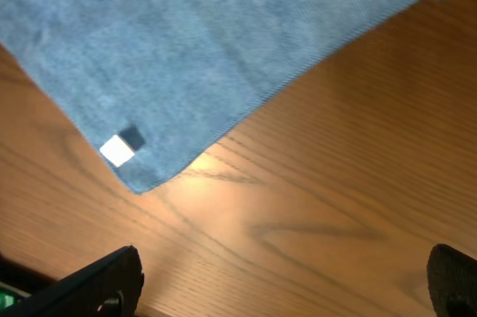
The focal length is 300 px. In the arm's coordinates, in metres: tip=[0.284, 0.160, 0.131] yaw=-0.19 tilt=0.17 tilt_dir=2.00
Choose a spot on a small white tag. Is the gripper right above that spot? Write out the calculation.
Small white tag: pixel (116, 151)
Spot straight below the gripper: (298, 153)
Offset right in the image ≈ -0.152 m
Offset up in the image ≈ -0.004 m
Image right, in the arm's axes = (cos(yaw), sin(yaw)) = (cos(-0.19), sin(-0.19)) = (0.982, -0.189)
Image up, in the arm's axes = (-sin(yaw), cos(yaw)) = (0.189, 0.982)
Move = offset right · image right + offset up · image up = -0.152 · (0.982, -0.189) + (-0.004) · (0.189, 0.982) = (-0.150, 0.025) m
Goal = tip + move = (0.284, 0.160) + (-0.150, 0.025) = (0.134, 0.185) m
Length of the move = √((-0.150)² + 0.025²) = 0.152 m
Lined up (within 0.02 m)? 0.152 ≥ 0.02, so no
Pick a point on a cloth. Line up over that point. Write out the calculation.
Cloth: pixel (163, 66)
Spot straight below the gripper: (298, 153)
Offset right in the image ≈ -0.102 m
Offset up in the image ≈ 0.064 m
Image right, in the arm's axes = (cos(yaw), sin(yaw)) = (cos(-0.19), sin(-0.19)) = (0.982, -0.189)
Image up, in the arm's axes = (-sin(yaw), cos(yaw)) = (0.189, 0.982)
Move = offset right · image right + offset up · image up = -0.102 · (0.982, -0.189) + 0.064 · (0.189, 0.982) = (-0.088, 0.082) m
Goal = tip + move = (0.284, 0.160) + (-0.088, 0.082) = (0.196, 0.242) m
Length of the move = √((-0.088)² + 0.082²) = 0.120 m
Lined up before the move (within 0.02 m)? 0.120 ≥ 0.02, so no
